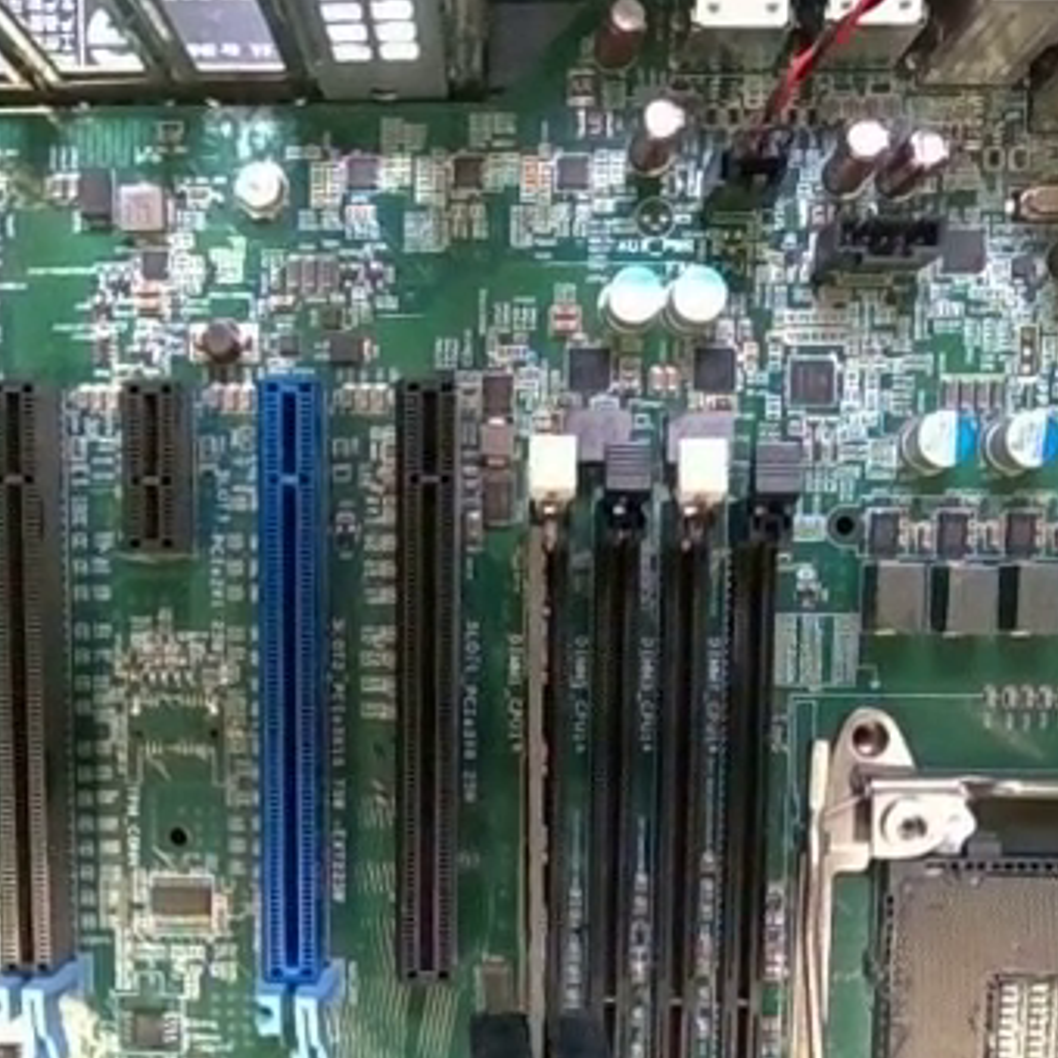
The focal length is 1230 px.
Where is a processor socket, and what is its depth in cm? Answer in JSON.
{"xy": [1050, 1022], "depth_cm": 18.9}
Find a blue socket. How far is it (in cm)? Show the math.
Location: (290, 692)
Opposite edges: (291, 374), (297, 987)
Span in the image = √((297 − 291)² + (987 − 374)²) = 613 px
True span ≈ 9.0 cm
Distance = focal length × true span ÷ span in the image = 1230 × 9.0 ÷ 613 = 18.1 cm
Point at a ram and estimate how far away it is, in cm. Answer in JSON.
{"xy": [536, 829], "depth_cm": 18.8}
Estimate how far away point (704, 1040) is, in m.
0.191
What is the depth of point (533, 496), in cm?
17.0
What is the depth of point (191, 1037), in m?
0.196
